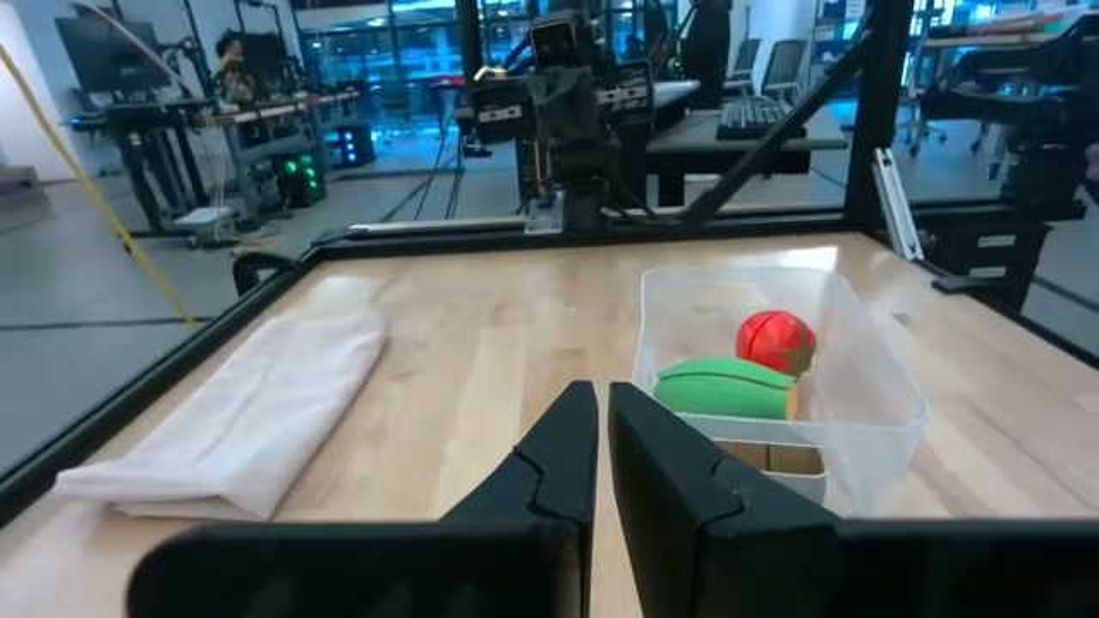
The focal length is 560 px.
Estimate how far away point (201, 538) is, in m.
0.035
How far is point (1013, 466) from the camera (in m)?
0.316
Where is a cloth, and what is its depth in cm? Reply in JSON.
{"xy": [218, 460], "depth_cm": 34.7}
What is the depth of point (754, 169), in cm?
69.5
